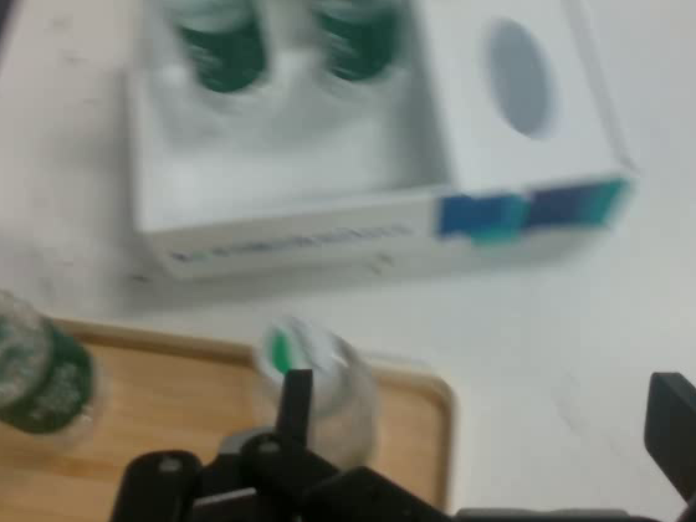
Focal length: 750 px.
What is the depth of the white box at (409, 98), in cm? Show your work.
Real size ≈ 29.2 cm
Endpoints: (133, 130), (600, 77)
Size in the image = sqrt((600 - 133)^2 + (130 - 77)^2) = 470 px
Depth = focal length * real size / size in the image = 750 * 29.2 / 470 = 46.6 cm
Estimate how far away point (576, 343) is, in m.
0.475
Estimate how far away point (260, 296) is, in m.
0.499
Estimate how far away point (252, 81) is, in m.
0.525
